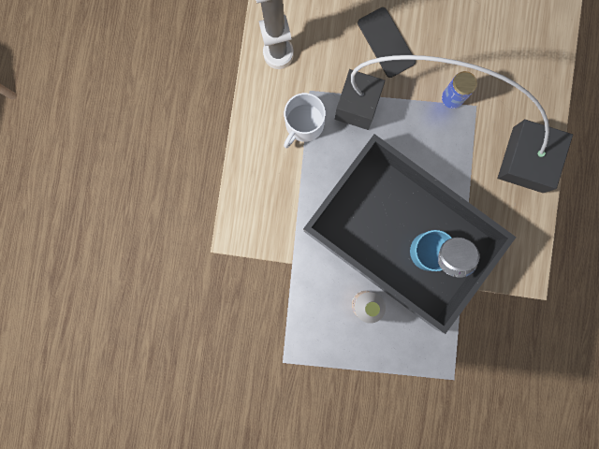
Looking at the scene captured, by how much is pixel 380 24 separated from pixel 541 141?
1.523 feet

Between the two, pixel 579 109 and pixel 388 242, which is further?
pixel 579 109

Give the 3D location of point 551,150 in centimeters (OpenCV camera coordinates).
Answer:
(55.9, -16.5, 150.6)

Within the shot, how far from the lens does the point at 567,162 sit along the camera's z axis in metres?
2.367

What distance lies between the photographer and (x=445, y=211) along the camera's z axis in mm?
1591

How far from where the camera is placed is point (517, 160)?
1.506 meters

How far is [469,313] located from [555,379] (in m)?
0.364

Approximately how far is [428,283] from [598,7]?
1.437 meters

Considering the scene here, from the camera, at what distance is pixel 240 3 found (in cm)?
242.1

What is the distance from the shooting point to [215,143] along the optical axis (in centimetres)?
239.0

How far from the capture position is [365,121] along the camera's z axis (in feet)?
5.009

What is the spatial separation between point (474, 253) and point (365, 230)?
26.2cm

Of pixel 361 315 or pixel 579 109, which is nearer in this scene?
pixel 361 315

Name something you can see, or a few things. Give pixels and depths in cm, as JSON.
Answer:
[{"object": "bottle", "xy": [368, 306], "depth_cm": 140.7}, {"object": "mug", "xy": [303, 118], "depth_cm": 160.9}]

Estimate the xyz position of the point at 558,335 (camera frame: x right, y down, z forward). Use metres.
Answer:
(0.886, 0.380, 2.329)

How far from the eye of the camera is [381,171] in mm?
1599

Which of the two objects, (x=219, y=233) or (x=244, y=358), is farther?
(x=244, y=358)

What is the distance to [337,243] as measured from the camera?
1590mm
